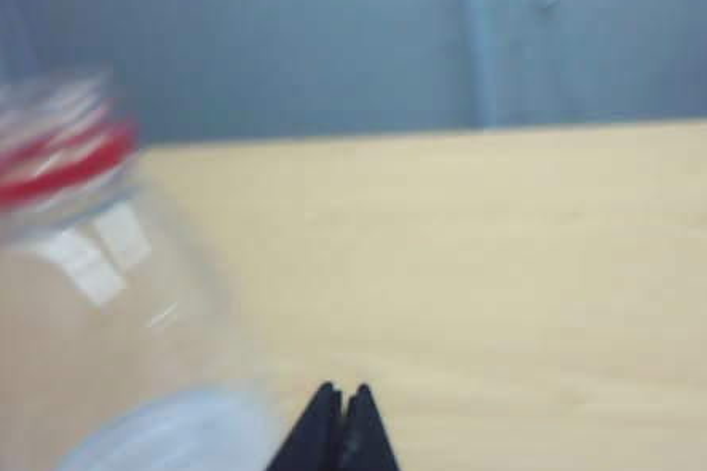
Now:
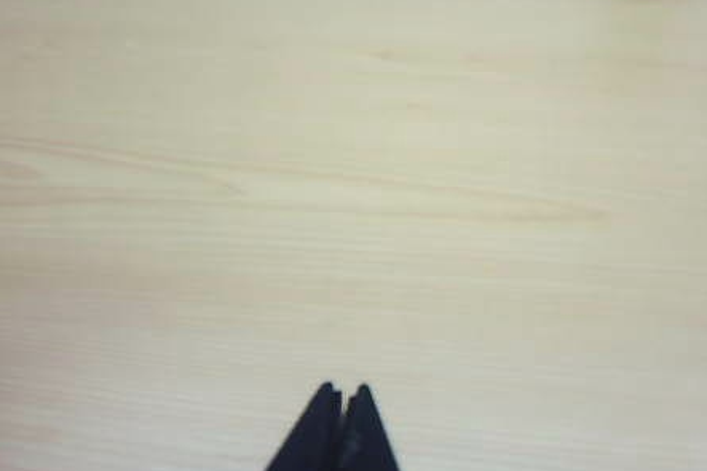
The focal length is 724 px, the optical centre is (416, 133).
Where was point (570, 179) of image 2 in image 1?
out of view
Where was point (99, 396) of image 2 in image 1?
out of view
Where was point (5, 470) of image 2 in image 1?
out of view
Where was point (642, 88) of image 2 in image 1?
out of view
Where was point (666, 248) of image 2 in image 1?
out of view
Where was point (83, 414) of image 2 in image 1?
out of view
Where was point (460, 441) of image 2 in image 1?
out of view
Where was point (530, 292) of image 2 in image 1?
out of view
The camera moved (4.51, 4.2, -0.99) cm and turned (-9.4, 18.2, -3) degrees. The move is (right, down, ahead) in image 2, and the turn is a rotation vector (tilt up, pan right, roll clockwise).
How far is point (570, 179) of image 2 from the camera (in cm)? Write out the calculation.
In image 1: out of view, so can't triangulate
Depth ≈ 40.5 cm
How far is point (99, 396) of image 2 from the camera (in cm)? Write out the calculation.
In image 1: out of view, so can't triangulate
Depth ≈ 27.2 cm
